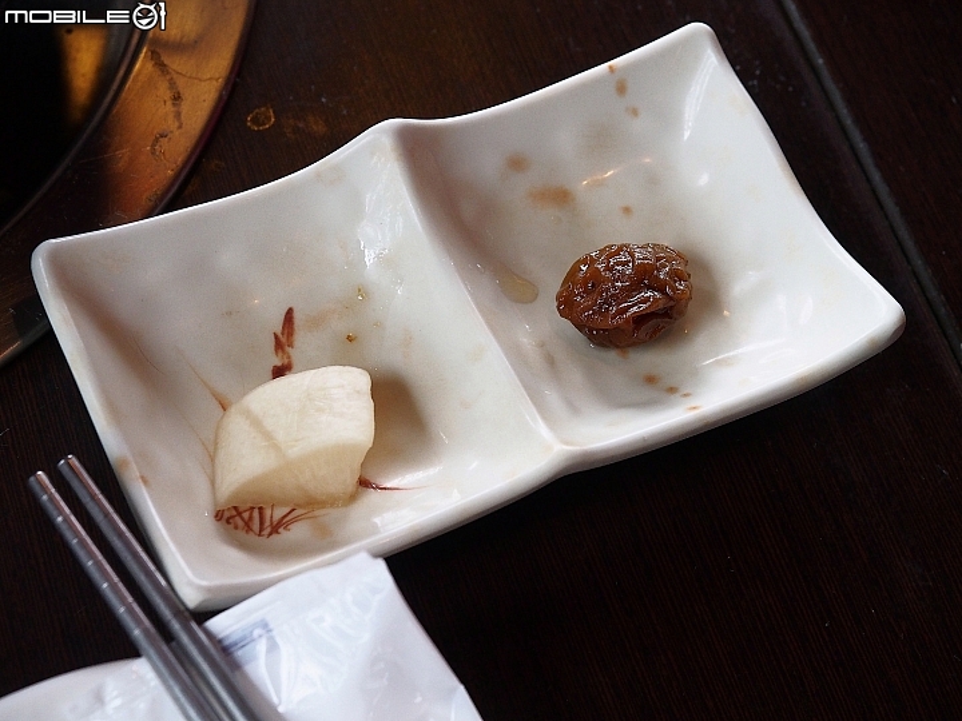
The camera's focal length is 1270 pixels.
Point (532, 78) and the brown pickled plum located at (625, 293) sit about 2.5 in from each other.
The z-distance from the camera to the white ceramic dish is 9.1 in.
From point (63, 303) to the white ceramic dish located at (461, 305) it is 2.7 in.
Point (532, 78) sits 10.8 in from the camera.
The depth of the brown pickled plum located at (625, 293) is 9.3 in.
